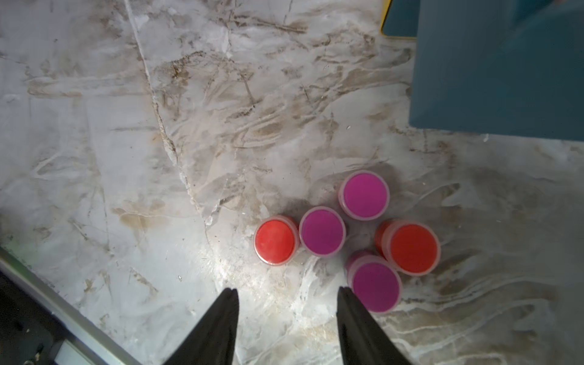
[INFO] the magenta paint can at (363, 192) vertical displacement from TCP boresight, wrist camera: Up: 0.017 metres.
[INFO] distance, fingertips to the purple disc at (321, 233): 0.058 metres.
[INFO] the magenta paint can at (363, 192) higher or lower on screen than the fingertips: Higher.
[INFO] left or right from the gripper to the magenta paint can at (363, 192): Right.
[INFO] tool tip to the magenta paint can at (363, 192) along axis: 0.064 metres.
